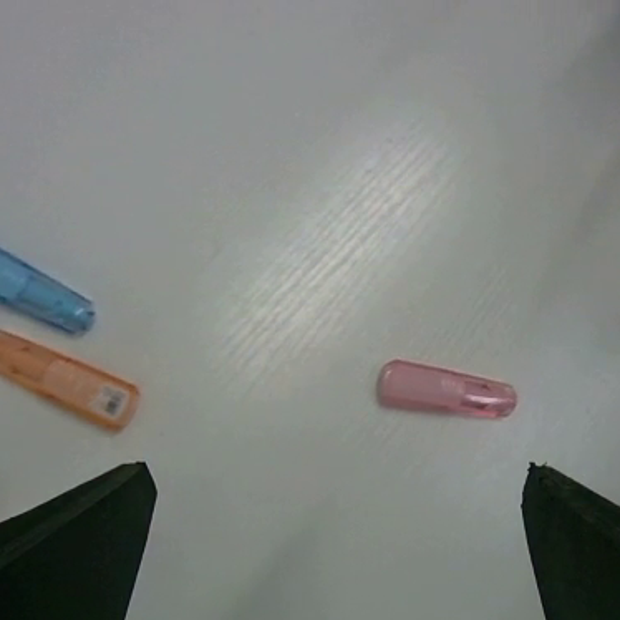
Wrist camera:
Left or right: in which direction does the pink marker at (x=446, y=390) need to move to be horizontally centred, with the camera kept still?
Options: right | left
left
Please say whether the orange marker at (x=58, y=378) appears left or right of the pink marker at (x=446, y=390) in the photo.
Options: right | left
left
quick one: in the image, would the pink marker at (x=446, y=390) go down or up to get to the blue marker at (x=9, y=277)?
Options: down | up
up
As the image shows it, is the pink marker at (x=446, y=390) left or right of the blue marker at (x=9, y=277)?
Options: right | left
right
